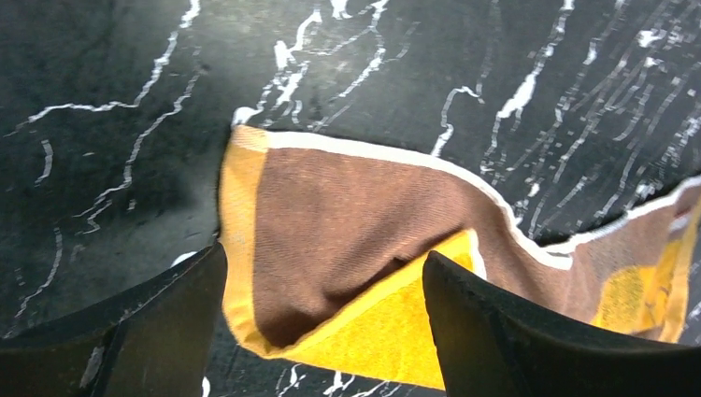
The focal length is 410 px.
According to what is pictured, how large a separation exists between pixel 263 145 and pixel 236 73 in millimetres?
29

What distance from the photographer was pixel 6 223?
13.5 cm

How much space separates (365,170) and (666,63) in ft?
0.738

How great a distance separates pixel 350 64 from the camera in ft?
0.561

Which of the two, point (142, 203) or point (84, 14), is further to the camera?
point (142, 203)

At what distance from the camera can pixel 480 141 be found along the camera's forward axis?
22.5 centimetres

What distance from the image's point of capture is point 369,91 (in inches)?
7.10

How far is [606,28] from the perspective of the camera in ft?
0.761

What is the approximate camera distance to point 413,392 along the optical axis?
11.92 inches

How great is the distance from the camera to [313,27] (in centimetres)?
15.7

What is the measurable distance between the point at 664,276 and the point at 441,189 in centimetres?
30.0

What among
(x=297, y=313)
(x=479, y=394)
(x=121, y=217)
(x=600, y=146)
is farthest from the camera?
(x=600, y=146)

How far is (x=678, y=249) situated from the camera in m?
0.388

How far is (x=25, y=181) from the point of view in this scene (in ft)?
0.436

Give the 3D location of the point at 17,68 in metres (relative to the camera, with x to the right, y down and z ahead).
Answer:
(-0.104, -0.041, 0.120)

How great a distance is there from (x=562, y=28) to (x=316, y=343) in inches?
8.17

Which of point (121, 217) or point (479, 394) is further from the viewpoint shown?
point (121, 217)

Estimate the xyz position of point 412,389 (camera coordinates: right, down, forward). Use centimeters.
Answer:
(4.6, 14.2, 30.0)

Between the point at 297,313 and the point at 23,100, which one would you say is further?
the point at 297,313

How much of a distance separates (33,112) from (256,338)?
0.425ft

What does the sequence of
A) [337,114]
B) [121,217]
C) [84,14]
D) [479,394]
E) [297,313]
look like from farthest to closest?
[297,313] → [337,114] → [121,217] → [84,14] → [479,394]

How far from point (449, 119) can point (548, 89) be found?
0.068 metres

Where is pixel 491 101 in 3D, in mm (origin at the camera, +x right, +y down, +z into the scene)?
(73, -51, 216)
